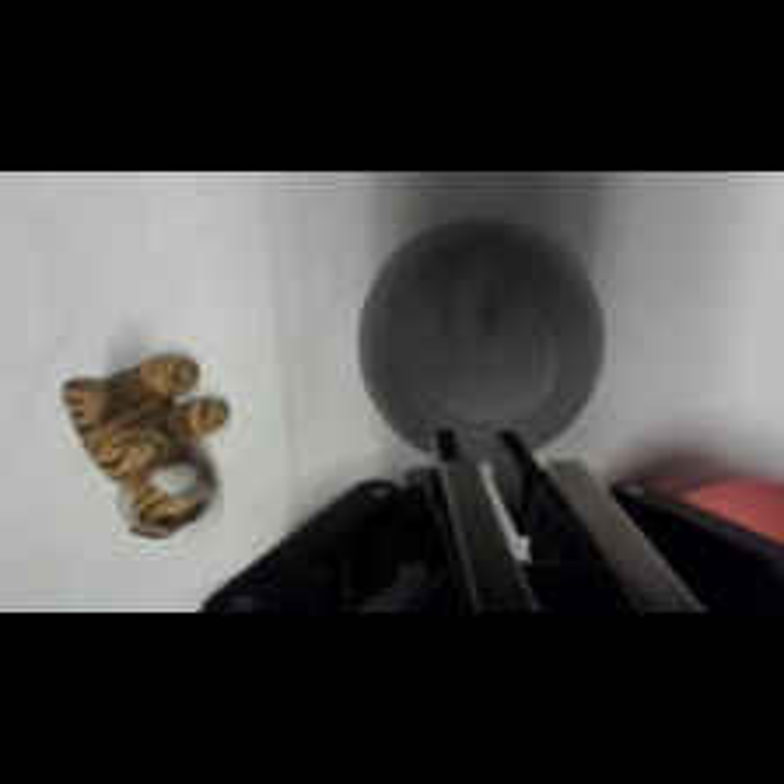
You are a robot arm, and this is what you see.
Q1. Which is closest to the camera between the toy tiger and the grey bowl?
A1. the grey bowl

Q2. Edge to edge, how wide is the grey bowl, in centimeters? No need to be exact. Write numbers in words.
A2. fifteen centimetres

